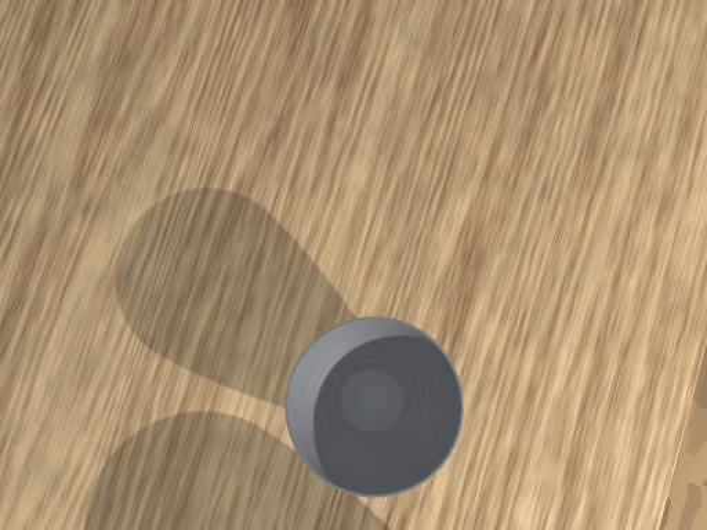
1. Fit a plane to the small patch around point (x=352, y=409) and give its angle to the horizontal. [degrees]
Roughly 0°.
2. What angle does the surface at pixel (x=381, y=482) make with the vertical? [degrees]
Roughly 25°.
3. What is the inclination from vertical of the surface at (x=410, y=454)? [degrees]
Roughly 32°.
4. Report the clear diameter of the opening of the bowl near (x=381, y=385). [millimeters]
Roughly 194 millimeters.
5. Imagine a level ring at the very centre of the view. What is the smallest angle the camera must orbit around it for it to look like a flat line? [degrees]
Roughly 84°.
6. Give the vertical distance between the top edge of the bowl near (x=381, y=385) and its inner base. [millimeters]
Roughly 97 millimeters.
